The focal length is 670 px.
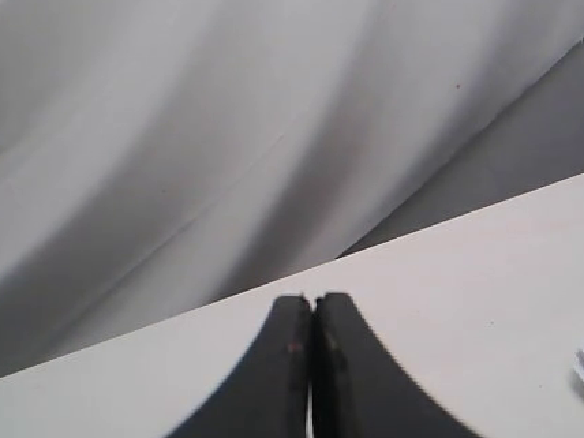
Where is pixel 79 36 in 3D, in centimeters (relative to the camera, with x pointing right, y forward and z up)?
(-28.0, 89.0, 24.2)

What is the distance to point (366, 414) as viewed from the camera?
78mm

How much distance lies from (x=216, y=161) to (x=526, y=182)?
48.4 cm

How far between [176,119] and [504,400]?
2.063ft

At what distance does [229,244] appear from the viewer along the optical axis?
0.994 meters

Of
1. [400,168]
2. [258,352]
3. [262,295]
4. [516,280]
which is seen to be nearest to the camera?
[258,352]

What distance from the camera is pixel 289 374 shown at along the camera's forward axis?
88 mm

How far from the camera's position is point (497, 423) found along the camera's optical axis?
0.429m

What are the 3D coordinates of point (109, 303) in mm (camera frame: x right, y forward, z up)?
(-277, 1038, -128)

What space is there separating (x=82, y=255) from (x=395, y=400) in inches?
37.00

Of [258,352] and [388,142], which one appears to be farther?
[388,142]

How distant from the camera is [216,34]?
0.909 meters

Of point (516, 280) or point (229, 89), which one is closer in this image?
point (516, 280)

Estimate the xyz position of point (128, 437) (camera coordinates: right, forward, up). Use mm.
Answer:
(-136, 576, -182)

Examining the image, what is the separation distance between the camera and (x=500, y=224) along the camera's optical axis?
2.235ft

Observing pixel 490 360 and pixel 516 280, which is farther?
pixel 516 280

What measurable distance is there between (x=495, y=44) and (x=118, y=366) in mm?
676

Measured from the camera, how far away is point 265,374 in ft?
0.289

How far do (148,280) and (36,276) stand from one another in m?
0.156

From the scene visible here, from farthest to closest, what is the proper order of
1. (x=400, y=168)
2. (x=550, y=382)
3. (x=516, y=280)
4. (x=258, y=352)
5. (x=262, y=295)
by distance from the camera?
1. (x=400, y=168)
2. (x=262, y=295)
3. (x=516, y=280)
4. (x=550, y=382)
5. (x=258, y=352)

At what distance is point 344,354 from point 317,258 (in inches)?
38.58

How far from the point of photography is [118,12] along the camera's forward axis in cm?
88.9

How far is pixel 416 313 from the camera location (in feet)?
1.924
